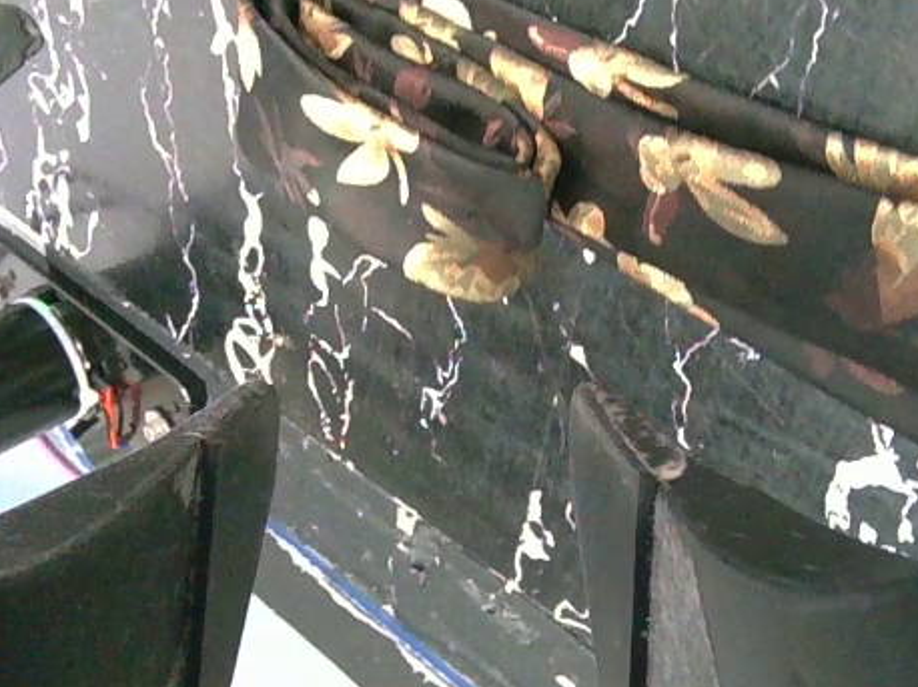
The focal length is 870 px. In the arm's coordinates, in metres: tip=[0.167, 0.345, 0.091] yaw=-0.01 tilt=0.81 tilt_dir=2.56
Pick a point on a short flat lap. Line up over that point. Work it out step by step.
Short flat lap: pixel (415, 149)
Going straight down, the gripper lands at: (627, 271)
Gap right in the image ≈ -0.027 m
Gap up in the image ≈ 0.032 m
Image right, in the arm's axes = (cos(yaw), sin(yaw)) = (cos(-0.01), sin(-0.01)) = (1.000, -0.010)
Image up, in the arm's axes = (-sin(yaw), cos(yaw)) = (0.010, 1.000)
Move = gap right × image right + gap up × image up = -0.027 × (1.000, -0.010) + 0.032 × (0.010, 1.000) = (-0.027, 0.032) m
New position = tip + move = (0.167, 0.345) + (-0.027, 0.032) = (0.140, 0.377) m
Length of the move = √((-0.027)² + 0.032²) = 0.042 m
Already lined up (within 0.02 m)? 0.042 ≥ 0.02, so no
